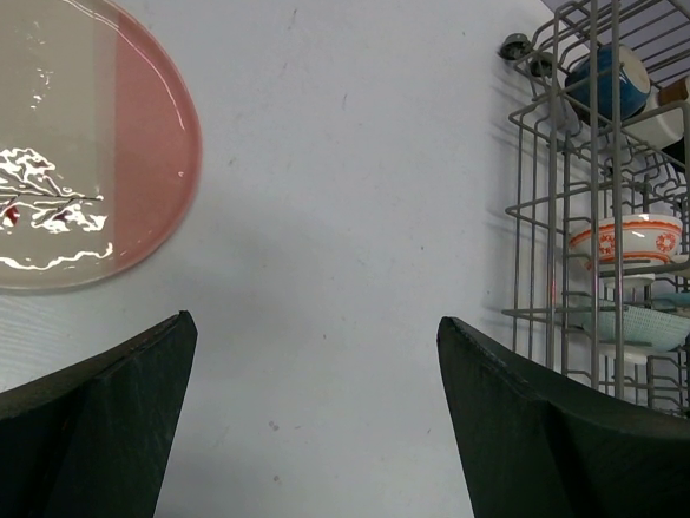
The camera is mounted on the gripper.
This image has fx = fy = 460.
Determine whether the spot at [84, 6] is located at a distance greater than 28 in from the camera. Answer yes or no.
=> No.
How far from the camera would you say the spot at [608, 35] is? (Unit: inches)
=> 24.6
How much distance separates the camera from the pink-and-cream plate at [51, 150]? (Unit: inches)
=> 11.6
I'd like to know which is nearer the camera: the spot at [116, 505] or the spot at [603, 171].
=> spot at [116, 505]
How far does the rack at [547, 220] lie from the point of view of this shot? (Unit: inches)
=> 23.1
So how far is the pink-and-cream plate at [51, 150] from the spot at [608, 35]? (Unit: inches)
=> 26.5
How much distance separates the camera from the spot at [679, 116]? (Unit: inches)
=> 22.9
